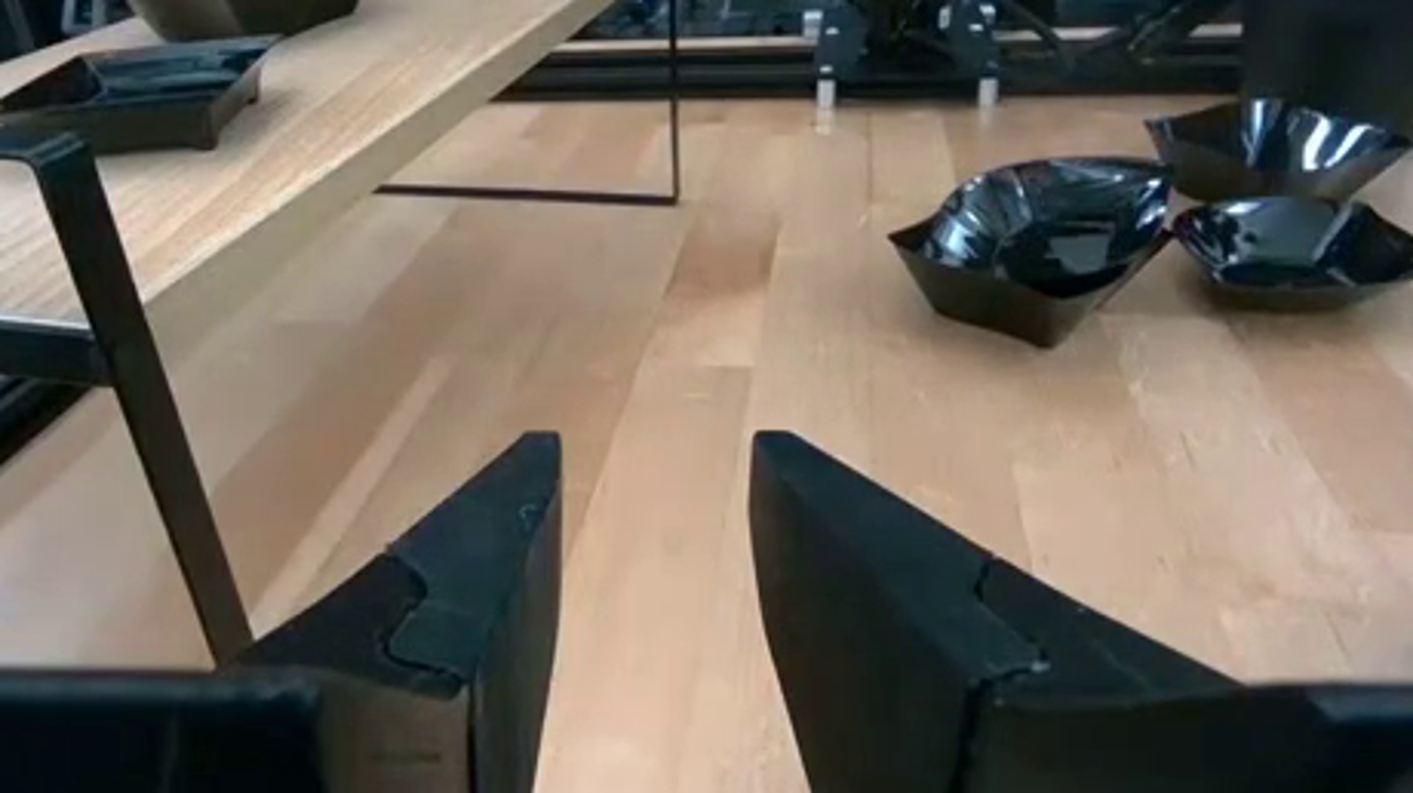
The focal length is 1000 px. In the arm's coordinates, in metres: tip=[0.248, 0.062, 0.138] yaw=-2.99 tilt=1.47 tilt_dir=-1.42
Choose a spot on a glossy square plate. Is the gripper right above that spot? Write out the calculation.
Glossy square plate: at (1294, 253)
Where the gripper would land: below the picture
Offset right in the picture ≈ 0.275 m
Offset up in the picture ≈ 0.280 m
Picture right, in the arm's axes = (cos(yaw), sin(yaw)) = (cos(-2.99), sin(-2.99)) = (-0.989, -0.151)
Picture up, in the arm's axes = (-sin(yaw), cos(yaw)) = (0.151, -0.989)
Move = offset right × picture right + offset up × picture up = 0.275 × (-0.989, -0.151) + 0.280 × (0.151, -0.989) = (-0.230, -0.318) m
Target = tip + move = (0.248, 0.062) + (-0.230, -0.318) = (0.018, -0.256) m
Distance to move = √((-0.230)² + (-0.318)²) = 0.392 m
Lined up (within 0.02 m)? 0.392 ≥ 0.02, so no
